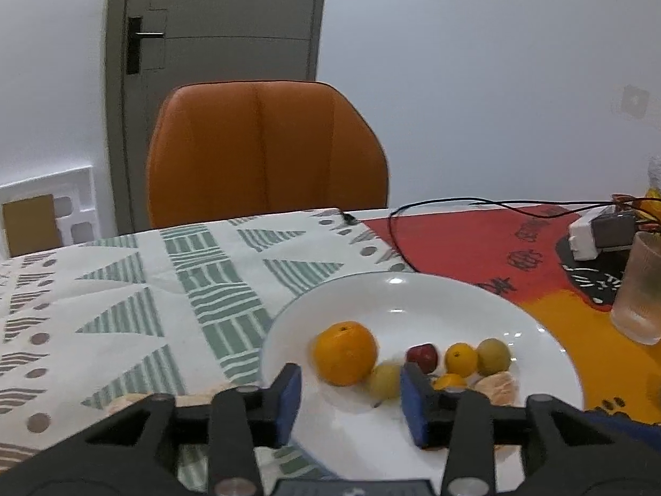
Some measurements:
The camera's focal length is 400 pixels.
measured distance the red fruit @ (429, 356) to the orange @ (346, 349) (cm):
5.9
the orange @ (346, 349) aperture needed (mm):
41
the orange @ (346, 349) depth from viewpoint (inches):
9.7
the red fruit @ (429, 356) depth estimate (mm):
262
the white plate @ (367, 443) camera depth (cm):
22.0
